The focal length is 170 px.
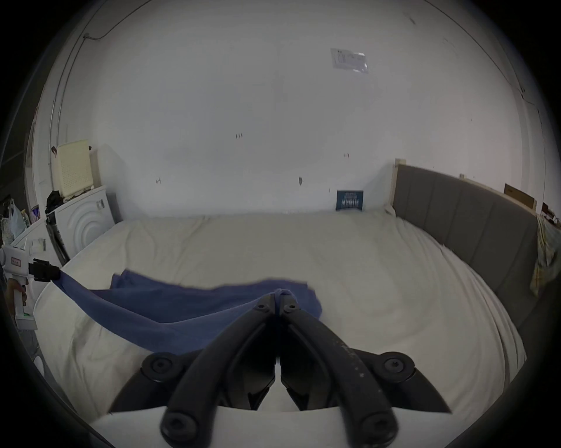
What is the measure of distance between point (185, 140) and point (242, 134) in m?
0.375

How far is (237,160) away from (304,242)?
614mm

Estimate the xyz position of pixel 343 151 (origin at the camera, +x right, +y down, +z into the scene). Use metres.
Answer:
(0.357, -0.421, 0.847)

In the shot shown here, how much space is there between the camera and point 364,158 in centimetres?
85.5

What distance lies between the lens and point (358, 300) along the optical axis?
0.343 metres

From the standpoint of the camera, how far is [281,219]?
833mm

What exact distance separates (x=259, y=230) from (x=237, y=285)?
1.124 feet

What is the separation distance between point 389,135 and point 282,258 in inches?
38.04

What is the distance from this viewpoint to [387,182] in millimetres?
901

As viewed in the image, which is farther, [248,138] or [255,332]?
[248,138]

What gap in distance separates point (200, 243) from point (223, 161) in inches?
20.53

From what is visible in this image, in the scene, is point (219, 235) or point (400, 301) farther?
point (219, 235)

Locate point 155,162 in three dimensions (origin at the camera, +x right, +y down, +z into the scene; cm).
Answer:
(-87.2, -43.6, 88.4)

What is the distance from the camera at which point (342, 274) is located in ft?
1.435

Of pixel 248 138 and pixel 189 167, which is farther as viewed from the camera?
pixel 189 167

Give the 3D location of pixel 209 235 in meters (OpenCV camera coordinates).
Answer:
(-0.320, 0.048, 0.702)

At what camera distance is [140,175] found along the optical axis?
91.9cm

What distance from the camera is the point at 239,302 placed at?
355mm

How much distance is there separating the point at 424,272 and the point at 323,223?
495 mm

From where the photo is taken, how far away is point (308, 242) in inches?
24.03

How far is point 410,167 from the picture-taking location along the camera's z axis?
2.185 feet

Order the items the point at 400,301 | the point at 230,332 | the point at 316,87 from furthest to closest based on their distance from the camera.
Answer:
the point at 316,87
the point at 400,301
the point at 230,332

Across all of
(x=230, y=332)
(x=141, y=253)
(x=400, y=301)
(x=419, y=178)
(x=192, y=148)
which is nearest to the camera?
(x=230, y=332)
